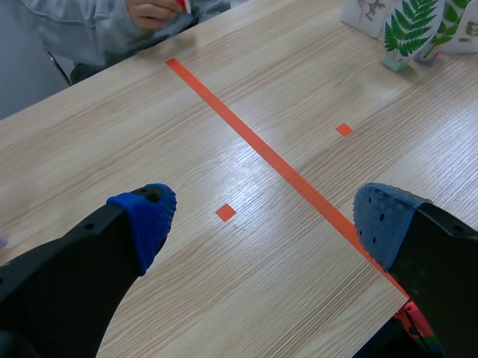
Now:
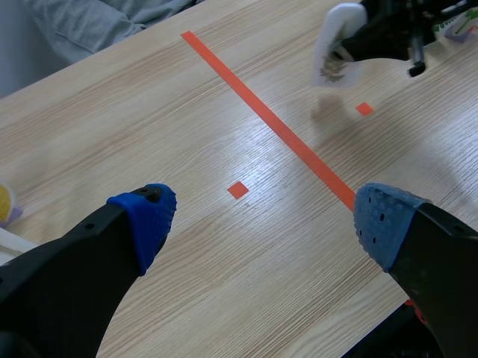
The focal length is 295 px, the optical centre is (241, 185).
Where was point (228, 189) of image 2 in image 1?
[216, 212]
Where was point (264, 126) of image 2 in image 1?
[249, 148]
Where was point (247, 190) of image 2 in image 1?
[235, 212]
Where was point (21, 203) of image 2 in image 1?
[5, 234]
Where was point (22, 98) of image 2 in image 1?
[6, 127]
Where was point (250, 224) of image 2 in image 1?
[239, 246]
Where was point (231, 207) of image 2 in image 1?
[219, 230]
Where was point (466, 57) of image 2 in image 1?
[434, 79]
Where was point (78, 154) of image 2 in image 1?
[65, 182]
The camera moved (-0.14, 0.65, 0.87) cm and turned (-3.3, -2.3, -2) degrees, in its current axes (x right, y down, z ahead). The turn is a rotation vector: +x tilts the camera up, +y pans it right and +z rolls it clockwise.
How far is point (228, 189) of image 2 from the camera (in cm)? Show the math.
In image 1: (216, 212)
Lens distortion: small
Corrected for the turn = (216, 212) rotated by (3.3, 2.3, 2) degrees = (227, 194)
Disparity in y = 194 - 189 = 5 px, too small to triangulate
Estimated depth ≈ 37.4 cm
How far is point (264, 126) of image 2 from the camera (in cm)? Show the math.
In image 1: (249, 148)
Lens distortion: small
Corrected for the turn = (249, 148) rotated by (3.3, 2.3, 2) degrees = (263, 131)
Disparity in y = 131 - 126 = 5 px, too small to triangulate
Estimated depth ≈ 41.6 cm
